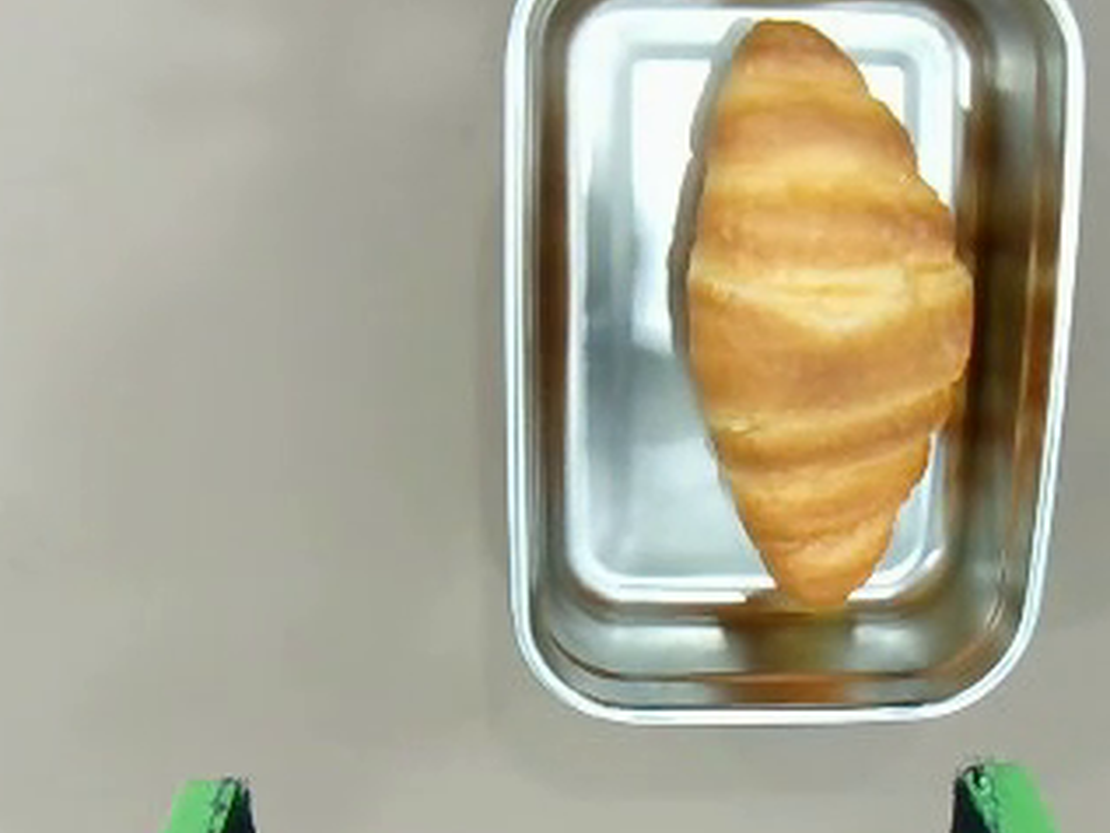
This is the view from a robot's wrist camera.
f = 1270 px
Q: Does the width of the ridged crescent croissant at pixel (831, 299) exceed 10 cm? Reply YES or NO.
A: NO
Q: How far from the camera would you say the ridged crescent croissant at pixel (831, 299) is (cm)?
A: approximately 28.0 cm
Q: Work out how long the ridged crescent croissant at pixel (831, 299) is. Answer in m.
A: approximately 0.140 m
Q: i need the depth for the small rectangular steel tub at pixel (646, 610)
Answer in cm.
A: approximately 35.0 cm
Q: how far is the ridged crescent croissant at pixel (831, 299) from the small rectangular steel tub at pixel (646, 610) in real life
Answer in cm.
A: approximately 11.1 cm
